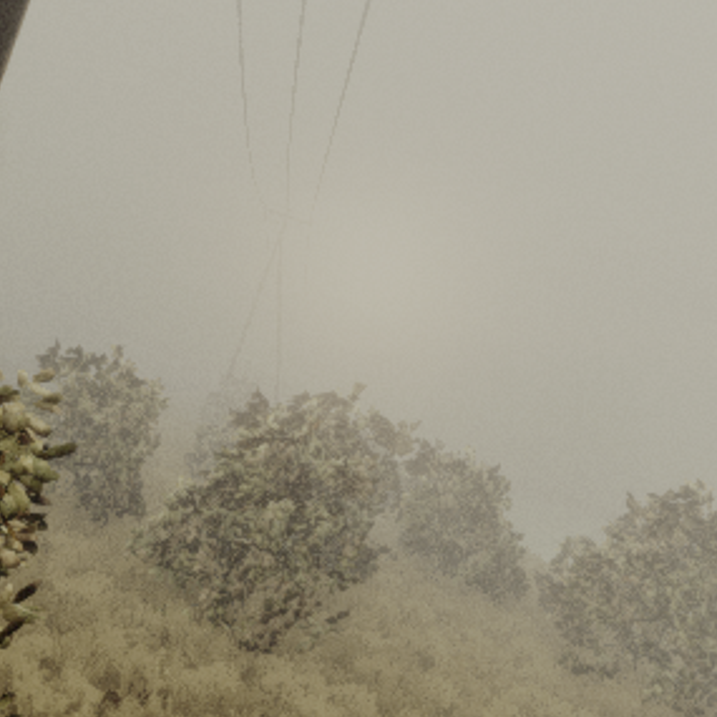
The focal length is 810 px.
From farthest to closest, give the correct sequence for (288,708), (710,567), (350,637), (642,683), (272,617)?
(642,683) → (710,567) → (350,637) → (272,617) → (288,708)

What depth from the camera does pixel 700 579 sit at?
13.1 meters

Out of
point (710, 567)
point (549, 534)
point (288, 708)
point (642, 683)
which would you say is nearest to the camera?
point (288, 708)

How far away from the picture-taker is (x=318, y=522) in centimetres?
1142

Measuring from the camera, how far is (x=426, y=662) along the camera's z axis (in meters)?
12.6

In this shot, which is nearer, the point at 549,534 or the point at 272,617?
the point at 272,617

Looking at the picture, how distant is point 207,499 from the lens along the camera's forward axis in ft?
35.5

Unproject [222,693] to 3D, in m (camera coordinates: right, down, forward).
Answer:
(-1.46, 3.48, 8.41)

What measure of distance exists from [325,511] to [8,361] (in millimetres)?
32910

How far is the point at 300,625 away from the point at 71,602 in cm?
338

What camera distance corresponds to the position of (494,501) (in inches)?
723

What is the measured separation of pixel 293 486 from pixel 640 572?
6192 mm

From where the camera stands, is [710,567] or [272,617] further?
[710,567]

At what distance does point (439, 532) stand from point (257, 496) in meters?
8.72

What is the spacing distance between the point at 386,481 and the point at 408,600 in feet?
8.82

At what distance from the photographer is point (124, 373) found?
1451cm

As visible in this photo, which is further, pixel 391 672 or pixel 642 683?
pixel 642 683

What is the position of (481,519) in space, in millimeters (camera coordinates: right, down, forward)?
(2456, 3344, 17285)

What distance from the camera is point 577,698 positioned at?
12706 millimetres

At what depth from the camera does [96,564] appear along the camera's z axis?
11.4 metres
